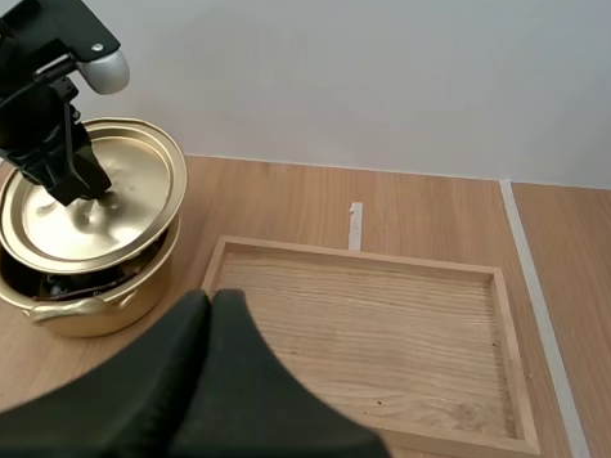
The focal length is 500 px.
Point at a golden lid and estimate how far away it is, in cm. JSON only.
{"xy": [88, 236], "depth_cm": 41.6}
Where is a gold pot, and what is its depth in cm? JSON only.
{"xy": [99, 314], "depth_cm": 37.6}
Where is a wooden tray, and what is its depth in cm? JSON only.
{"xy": [404, 342], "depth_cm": 41.0}
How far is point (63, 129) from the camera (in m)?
0.35
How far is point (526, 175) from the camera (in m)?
0.56
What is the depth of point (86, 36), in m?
0.32
